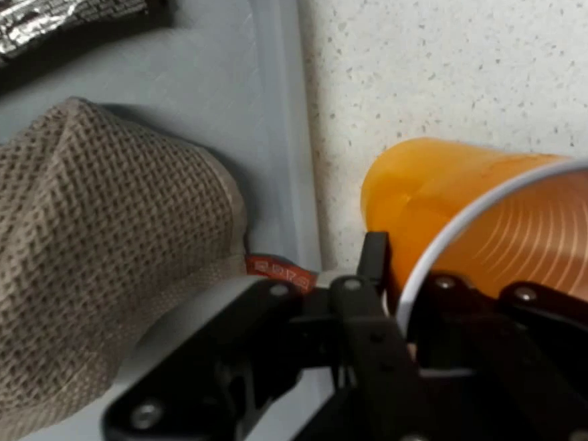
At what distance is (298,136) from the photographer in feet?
0.727

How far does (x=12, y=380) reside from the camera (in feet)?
0.594

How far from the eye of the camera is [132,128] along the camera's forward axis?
20.4cm

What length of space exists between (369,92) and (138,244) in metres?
0.126

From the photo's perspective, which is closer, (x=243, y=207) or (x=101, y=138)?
(x=101, y=138)

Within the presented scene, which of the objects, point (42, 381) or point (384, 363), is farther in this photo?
point (42, 381)

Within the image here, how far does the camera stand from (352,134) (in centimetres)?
23.9

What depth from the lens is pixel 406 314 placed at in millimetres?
128

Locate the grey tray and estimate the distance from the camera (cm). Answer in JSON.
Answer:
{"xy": [216, 75], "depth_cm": 22.4}

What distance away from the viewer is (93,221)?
0.591 ft

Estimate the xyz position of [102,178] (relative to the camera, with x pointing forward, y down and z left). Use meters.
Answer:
(0.183, -0.016, 0.072)

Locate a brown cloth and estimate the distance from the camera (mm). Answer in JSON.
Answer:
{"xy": [62, 263], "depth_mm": 175}

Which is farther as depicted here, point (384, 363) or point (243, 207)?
point (243, 207)

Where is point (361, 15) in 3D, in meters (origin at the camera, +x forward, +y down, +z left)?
(0.219, -0.093, -0.030)

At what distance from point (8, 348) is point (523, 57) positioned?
248 millimetres

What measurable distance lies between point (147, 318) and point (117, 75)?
113 millimetres

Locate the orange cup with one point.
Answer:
[431, 183]

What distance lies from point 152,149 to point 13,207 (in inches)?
2.19

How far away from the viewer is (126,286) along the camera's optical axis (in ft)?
0.648

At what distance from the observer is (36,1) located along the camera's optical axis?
0.185 metres
